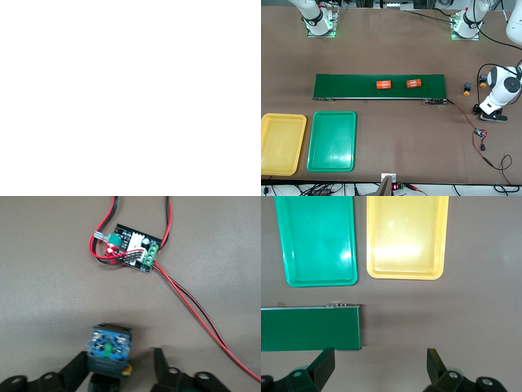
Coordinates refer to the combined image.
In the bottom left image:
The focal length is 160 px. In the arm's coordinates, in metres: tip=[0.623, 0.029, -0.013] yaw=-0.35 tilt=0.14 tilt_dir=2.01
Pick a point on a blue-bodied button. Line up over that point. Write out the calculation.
Blue-bodied button: at (108, 349)
Where the gripper would land: (121, 355)
Error right in the picture ≈ -0.005 m
Error up in the picture ≈ 0.019 m
Picture right, in the arm's axes = (cos(yaw), sin(yaw)) = (cos(-0.35), sin(-0.35)) = (0.939, -0.343)
Picture up, in the arm's axes = (-sin(yaw), cos(yaw)) = (0.343, 0.939)
Move = error right · picture right + error up · picture up = -0.005 · (0.939, -0.343) + 0.019 · (0.343, 0.939) = (0.002, 0.020) m
Goal = tip + move = (0.623, 0.029) + (0.002, 0.020) = (0.625, 0.049) m
Length of the move = √(0.002² + 0.020²) = 0.02010 m
Lined up before the move (within 0.02 m)? 0.02010 ≥ 0.02, so no
